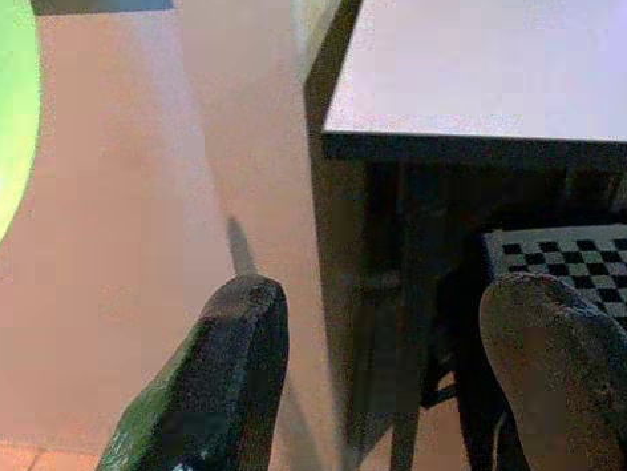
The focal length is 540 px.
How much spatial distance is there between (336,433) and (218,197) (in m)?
0.427

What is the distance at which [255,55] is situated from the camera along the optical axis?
399mm

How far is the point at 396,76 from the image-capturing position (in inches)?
13.08

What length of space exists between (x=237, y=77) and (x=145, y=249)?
0.233m

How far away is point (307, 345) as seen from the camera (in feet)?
2.012

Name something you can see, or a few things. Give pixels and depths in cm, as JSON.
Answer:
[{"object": "checkerboard", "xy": [606, 284], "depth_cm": 80.5}]

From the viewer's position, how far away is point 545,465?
0.079 meters

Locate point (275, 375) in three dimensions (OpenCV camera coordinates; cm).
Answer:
(-0.6, 2.3, 8.9)

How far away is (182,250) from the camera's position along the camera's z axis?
1.823 ft

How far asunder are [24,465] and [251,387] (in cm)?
107.9

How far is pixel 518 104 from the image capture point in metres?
0.291

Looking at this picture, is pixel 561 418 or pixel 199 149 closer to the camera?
pixel 561 418

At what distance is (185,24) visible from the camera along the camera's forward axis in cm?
39.8

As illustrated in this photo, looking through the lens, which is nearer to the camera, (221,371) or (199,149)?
(221,371)

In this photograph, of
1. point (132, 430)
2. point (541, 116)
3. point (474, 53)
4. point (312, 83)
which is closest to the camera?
point (132, 430)

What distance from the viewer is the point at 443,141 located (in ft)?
0.895

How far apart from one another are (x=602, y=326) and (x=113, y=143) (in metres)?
0.474

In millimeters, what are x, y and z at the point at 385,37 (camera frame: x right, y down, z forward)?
(51, -138, 378)
